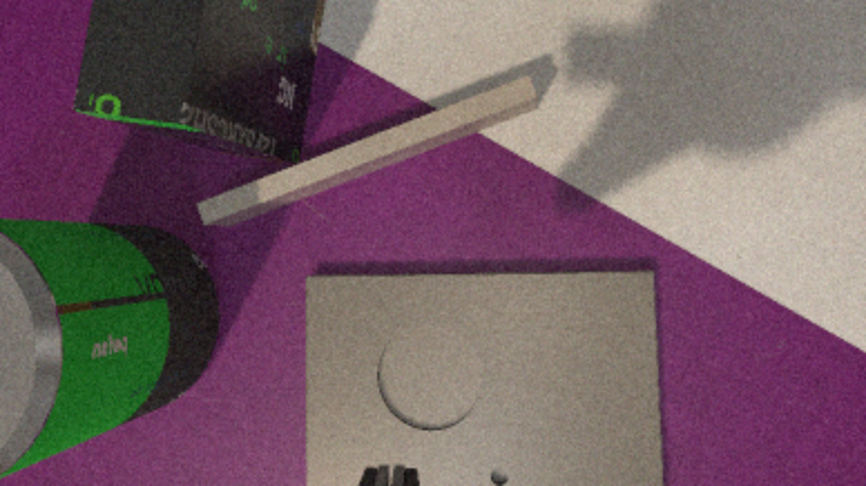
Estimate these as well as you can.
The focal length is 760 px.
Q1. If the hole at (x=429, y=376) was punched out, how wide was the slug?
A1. approx. 4 centimetres

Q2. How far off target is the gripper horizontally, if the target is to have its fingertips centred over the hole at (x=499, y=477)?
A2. approx. 4 centimetres

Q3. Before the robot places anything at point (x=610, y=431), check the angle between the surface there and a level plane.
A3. approx. 0°

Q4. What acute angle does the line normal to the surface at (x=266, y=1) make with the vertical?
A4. approx. 90°

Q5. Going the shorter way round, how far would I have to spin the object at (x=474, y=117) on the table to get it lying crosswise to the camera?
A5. approx. 20°

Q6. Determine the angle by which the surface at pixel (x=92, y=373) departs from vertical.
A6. approx. 0°

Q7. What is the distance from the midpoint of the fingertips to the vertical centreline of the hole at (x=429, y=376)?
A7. approx. 1 centimetre

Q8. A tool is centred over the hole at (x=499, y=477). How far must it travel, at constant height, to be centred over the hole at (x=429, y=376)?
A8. approx. 4 centimetres

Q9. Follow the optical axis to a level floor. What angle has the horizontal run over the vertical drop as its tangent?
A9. approx. 7°

